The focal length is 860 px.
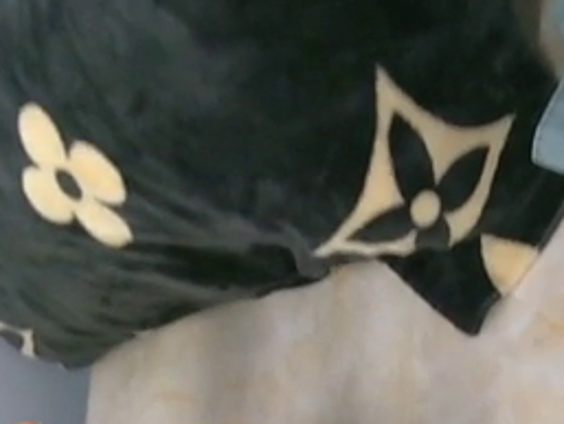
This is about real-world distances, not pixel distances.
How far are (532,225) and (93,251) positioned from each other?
0.322 meters

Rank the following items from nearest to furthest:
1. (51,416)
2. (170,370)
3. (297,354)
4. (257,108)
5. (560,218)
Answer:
1. (257,108)
2. (560,218)
3. (297,354)
4. (170,370)
5. (51,416)

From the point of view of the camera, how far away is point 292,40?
1.559 feet

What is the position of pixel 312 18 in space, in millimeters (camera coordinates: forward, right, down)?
(472, 17, -101)

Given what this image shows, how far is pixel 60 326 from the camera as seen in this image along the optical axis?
2.600 feet

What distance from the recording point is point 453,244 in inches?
23.28

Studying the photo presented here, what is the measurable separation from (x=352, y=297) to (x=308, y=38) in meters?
0.254

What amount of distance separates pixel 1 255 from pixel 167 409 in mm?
214

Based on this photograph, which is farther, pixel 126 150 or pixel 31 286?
pixel 31 286

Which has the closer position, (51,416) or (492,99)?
(492,99)

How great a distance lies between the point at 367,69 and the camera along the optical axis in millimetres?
483

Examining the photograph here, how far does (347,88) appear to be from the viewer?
0.484 m

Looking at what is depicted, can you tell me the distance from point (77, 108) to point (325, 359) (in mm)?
267

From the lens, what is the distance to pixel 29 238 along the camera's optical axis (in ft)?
2.231

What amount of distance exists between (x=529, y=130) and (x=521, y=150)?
1.4 cm

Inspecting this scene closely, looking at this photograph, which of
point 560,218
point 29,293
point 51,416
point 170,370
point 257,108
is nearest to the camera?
point 257,108

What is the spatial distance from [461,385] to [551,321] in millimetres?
80

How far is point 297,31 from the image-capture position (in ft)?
1.553

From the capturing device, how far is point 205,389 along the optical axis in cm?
78.0

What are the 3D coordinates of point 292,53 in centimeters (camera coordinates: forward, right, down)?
(47.8, 0.7, -8.4)

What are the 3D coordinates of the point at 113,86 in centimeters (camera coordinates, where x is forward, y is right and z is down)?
(53.6, -9.9, -7.3)

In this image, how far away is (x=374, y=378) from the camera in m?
0.634

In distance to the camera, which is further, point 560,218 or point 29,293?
point 29,293
